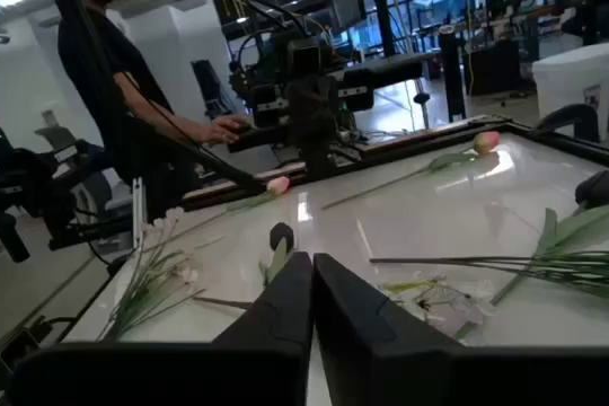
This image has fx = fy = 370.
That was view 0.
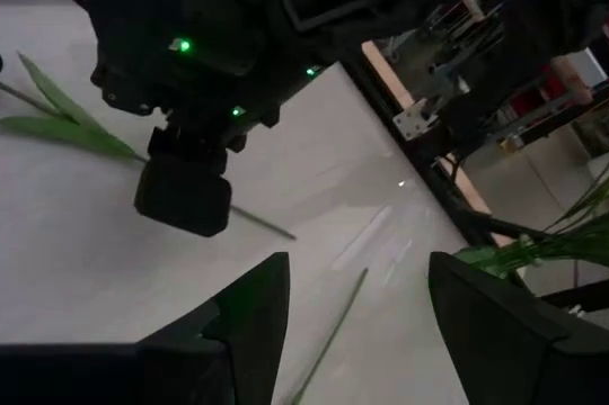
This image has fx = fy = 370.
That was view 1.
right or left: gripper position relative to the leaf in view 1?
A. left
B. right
B. right
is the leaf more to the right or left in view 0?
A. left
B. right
B. right
